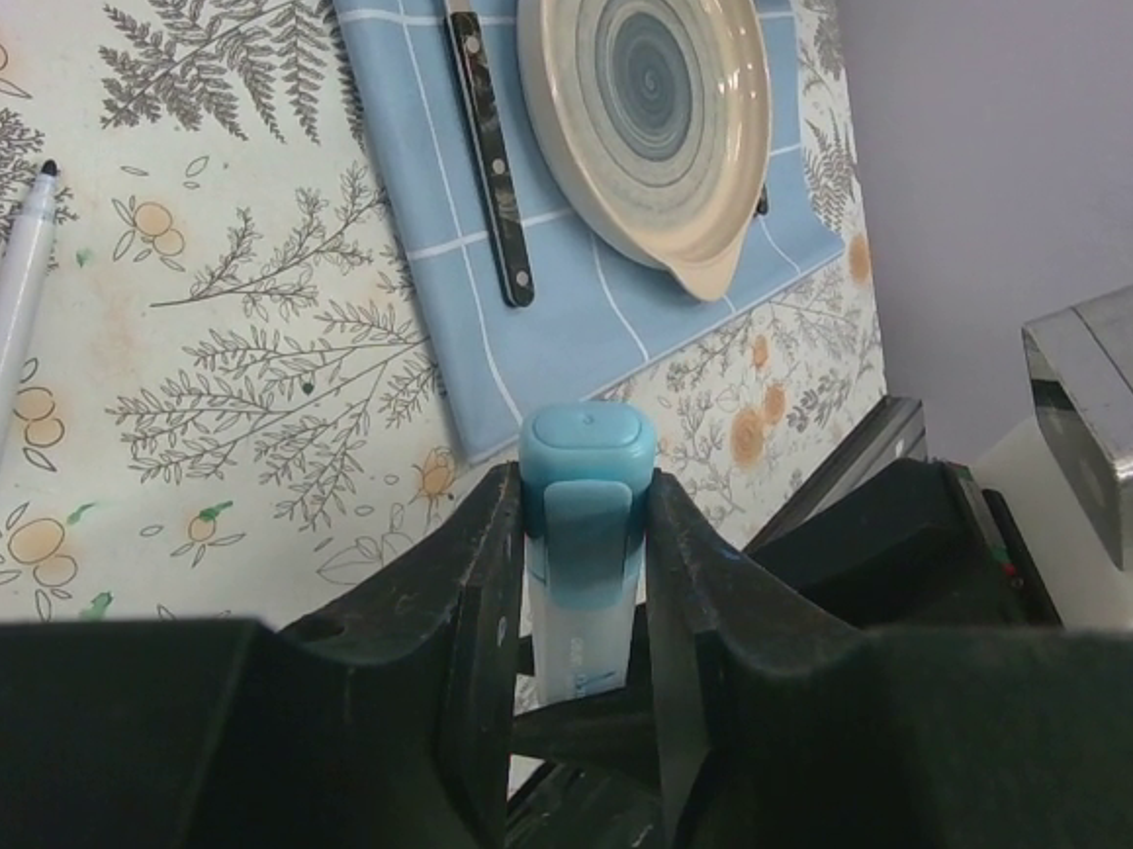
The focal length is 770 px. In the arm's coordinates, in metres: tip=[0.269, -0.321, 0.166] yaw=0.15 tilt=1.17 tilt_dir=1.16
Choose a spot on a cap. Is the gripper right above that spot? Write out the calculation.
Cap: pixel (589, 450)
Going straight down, the gripper lands at: (230, 455)
Error right in the image ~ -0.013 m (measured in the arm's xy plane; from this camera angle, the point appears right of the landing spot)
Error up in the image ~ 0.008 m
Image right, in the arm's axes = (cos(yaw), sin(yaw)) = (cos(0.15), sin(0.15)) = (0.989, 0.149)
Image up, in the arm's axes = (-sin(yaw), cos(yaw)) = (-0.149, 0.989)
Move = error right * image right + error up * image up = -0.013 * (0.989, 0.149) + 0.008 * (-0.149, 0.989) = (-0.014, 0.006) m
Target = tip + move = (0.269, -0.321) + (-0.014, 0.006) = (0.255, -0.315) m
Distance to move = sqrt((-0.014)**2 + 0.006**2) = 0.015 m
Lined up (within 0.02 m)? 0.015 < 0.02, so yes
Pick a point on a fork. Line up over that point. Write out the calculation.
Fork: pixel (494, 175)
Going straight down, the gripper lands at: (230, 455)
Error right in the image ~ 0.095 m
Error up in the image ~ 0.108 m
Image right, in the arm's axes = (cos(yaw), sin(yaw)) = (cos(0.15), sin(0.15)) = (0.989, 0.149)
Image up, in the arm's axes = (-sin(yaw), cos(yaw)) = (-0.149, 0.989)
Move = error right * image right + error up * image up = 0.095 * (0.989, 0.149) + 0.108 * (-0.149, 0.989) = (0.078, 0.121) m
Target = tip + move = (0.269, -0.321) + (0.078, 0.121) = (0.347, -0.200) m
Distance to move = sqrt(0.078**2 + 0.121**2) = 0.144 m
Lined up before moving (within 0.02 m)? 0.144 >= 0.02, so no
